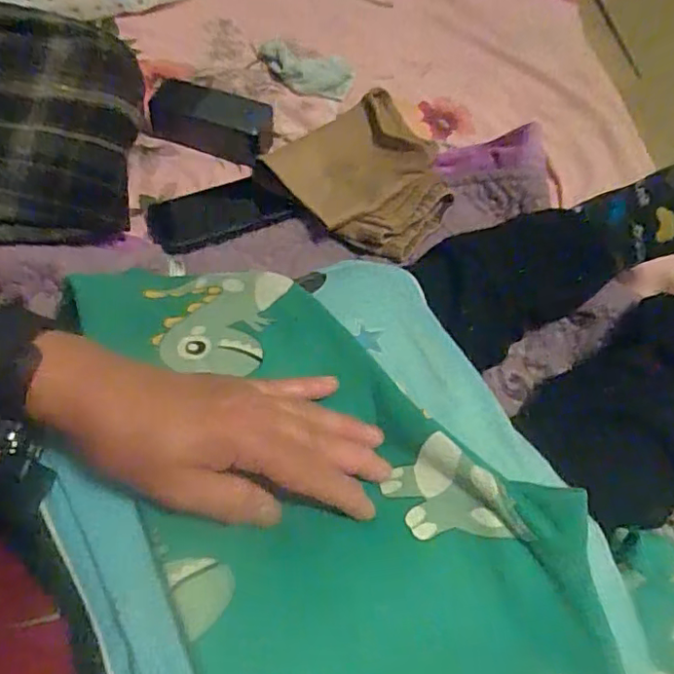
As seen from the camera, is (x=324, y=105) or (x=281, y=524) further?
(x=324, y=105)

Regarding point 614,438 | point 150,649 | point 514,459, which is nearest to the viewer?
point 150,649

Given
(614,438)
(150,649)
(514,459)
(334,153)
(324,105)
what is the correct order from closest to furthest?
(150,649) → (514,459) → (614,438) → (334,153) → (324,105)

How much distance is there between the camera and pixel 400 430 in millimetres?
336

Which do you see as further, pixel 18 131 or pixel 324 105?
pixel 324 105

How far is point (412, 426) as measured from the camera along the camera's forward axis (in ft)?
1.11

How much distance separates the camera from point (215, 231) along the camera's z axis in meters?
0.57

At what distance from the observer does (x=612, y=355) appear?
0.49 meters

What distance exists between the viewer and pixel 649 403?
0.47 m

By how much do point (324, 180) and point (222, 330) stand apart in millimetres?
306

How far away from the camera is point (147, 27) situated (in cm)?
75.2

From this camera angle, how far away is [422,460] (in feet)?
1.03

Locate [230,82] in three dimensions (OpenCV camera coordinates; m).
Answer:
(-0.128, -0.304, 0.698)

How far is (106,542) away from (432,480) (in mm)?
168

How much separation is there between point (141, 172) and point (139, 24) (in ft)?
0.89

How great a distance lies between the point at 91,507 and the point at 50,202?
31.9cm

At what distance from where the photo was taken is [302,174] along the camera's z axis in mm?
610

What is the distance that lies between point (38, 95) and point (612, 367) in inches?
21.55

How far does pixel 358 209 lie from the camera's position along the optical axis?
0.58m

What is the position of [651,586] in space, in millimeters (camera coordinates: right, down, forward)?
(187, 149, 367)

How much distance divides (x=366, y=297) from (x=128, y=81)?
346 mm

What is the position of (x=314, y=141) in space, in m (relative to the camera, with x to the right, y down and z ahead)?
(-0.025, -0.212, 0.639)

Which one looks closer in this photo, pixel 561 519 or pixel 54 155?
pixel 561 519
